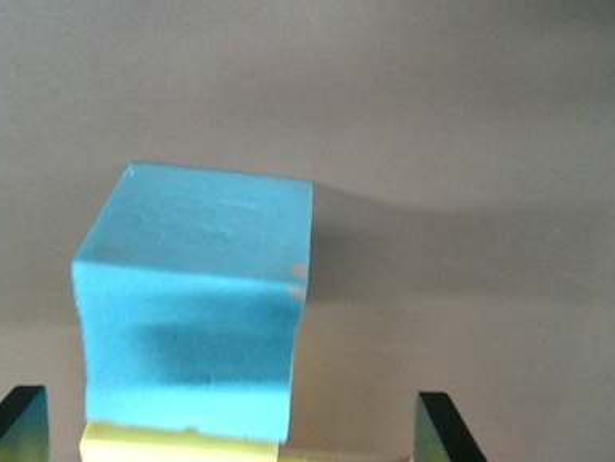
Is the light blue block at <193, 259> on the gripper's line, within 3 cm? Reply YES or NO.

NO

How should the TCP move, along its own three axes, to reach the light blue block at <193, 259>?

left: 1.0 cm / up: 4.3 cm / forward: 0.5 cm

